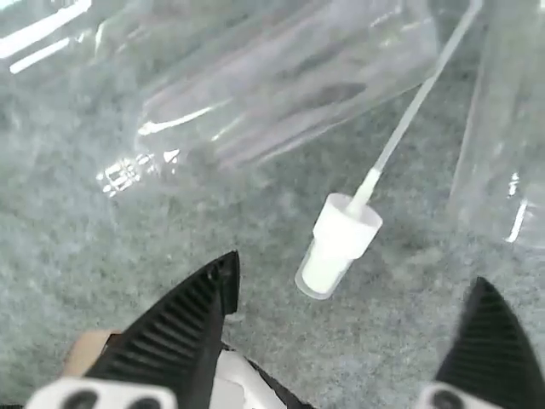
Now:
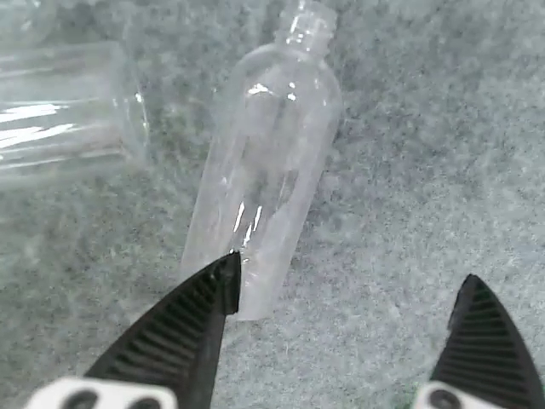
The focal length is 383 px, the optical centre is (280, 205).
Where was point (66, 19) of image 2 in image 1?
out of view
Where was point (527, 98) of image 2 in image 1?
out of view
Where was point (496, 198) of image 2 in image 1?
out of view
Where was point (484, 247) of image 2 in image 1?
out of view
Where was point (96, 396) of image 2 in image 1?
on the gripper
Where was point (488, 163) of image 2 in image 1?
out of view
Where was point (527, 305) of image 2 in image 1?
out of view
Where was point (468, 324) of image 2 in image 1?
on the gripper
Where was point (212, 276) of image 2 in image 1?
on the gripper
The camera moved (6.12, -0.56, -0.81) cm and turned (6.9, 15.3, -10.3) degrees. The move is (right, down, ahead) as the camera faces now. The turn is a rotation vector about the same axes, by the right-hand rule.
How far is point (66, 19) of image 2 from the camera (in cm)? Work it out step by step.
Match in image 1: out of view, so can't triangulate
Estimated depth ~ 13.8 cm
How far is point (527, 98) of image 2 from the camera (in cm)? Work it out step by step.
Match in image 1: out of view, so can't triangulate
Estimated depth ~ 17.7 cm
